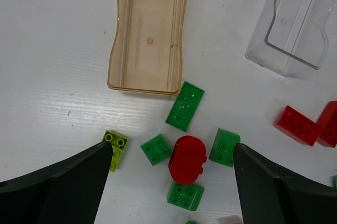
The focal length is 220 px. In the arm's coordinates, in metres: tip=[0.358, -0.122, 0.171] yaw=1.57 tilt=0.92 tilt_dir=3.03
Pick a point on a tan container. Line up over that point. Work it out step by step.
Tan container: at (147, 42)
Spot straight below the gripper: (157, 140)
Offset right in the image ≈ -0.016 m
Offset up in the image ≈ 0.136 m
Image right, in the arm's axes = (cos(yaw), sin(yaw)) = (cos(1.57), sin(1.57)) = (0.001, 1.000)
Image up, in the arm's axes = (-sin(yaw), cos(yaw)) = (-1.000, 0.001)
Move = offset right · image right + offset up · image up = -0.016 · (0.001, 1.000) + 0.136 · (-1.000, 0.001) = (-0.136, -0.016) m
Target = tip + move = (0.358, -0.122) + (-0.136, -0.016) = (0.222, -0.138) m
Distance to move = √((-0.136)² + (-0.016)²) = 0.137 m
Lined up already (within 0.02 m)? 0.137 ≥ 0.02, so no
